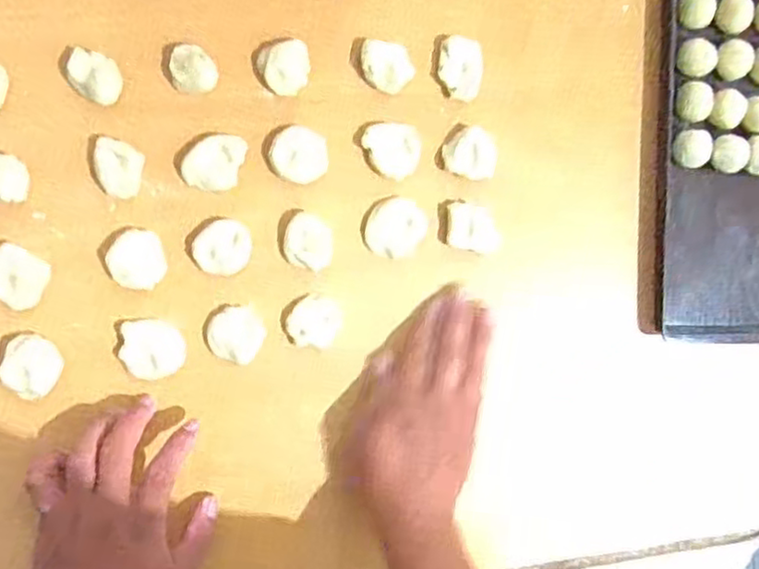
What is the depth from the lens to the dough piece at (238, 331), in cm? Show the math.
Edges: (204, 334), (266, 334)
Real size across the view ≈ 4.6 cm
Apparent size = 266 − 204 = 62 px
Focal length ≈ 690 px
Depth = focal length × real size ÷ apparent size = 690 × 4.6 ÷ 62 = 51.2 cm
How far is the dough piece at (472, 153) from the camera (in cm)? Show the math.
Edges: (440, 153), (497, 153)
Real size across the view ≈ 4.4 cm
Apparent size = 497 − 440 = 57 px
Depth = focal length × real size ÷ apparent size = 690 × 4.4 ÷ 57 = 53.3 cm
